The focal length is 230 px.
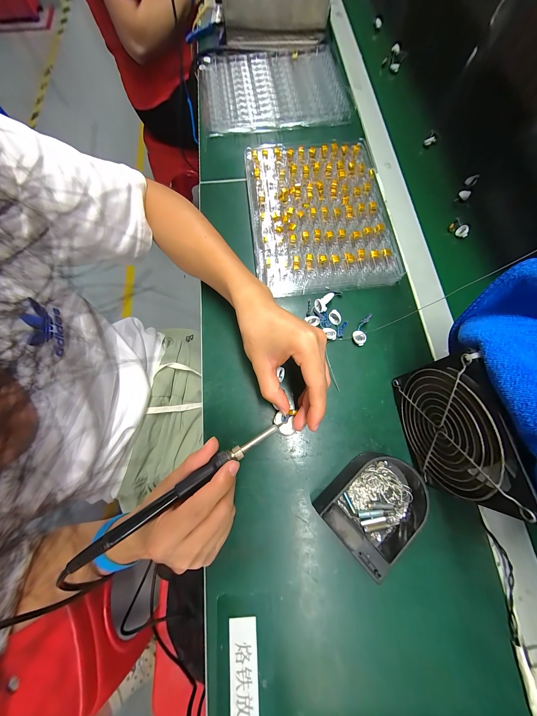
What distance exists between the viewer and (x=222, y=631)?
221 millimetres

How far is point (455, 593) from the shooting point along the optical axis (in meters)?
0.226

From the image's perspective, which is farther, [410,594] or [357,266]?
[357,266]

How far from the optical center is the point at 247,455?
0.265 meters

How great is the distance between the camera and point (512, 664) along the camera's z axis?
21.0cm

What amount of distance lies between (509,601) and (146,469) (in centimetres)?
48.7

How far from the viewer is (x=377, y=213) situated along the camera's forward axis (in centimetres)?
33.3

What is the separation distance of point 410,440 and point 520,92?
778 millimetres

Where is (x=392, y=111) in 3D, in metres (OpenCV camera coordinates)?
(0.327, -0.652, 0.609)

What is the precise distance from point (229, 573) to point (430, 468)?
23.1 cm

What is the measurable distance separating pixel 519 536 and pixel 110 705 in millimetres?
1173

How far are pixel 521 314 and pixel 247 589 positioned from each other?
34.8cm

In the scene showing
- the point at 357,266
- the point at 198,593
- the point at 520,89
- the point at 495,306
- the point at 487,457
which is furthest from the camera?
the point at 520,89

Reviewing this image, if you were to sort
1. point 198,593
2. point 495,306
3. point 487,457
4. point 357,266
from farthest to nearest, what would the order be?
point 198,593 > point 357,266 > point 495,306 > point 487,457

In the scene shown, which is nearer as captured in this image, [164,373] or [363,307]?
[363,307]

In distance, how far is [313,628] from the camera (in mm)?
222

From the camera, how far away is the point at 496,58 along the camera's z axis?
49.7 centimetres

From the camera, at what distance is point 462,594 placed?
22.5 cm

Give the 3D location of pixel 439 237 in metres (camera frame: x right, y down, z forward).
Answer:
(0.279, -0.197, 0.374)

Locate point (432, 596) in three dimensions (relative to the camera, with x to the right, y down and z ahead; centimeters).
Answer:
(16.0, 23.4, 22.6)

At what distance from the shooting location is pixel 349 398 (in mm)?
283

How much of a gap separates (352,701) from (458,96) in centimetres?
109.8

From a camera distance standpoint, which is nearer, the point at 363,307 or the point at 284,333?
the point at 284,333
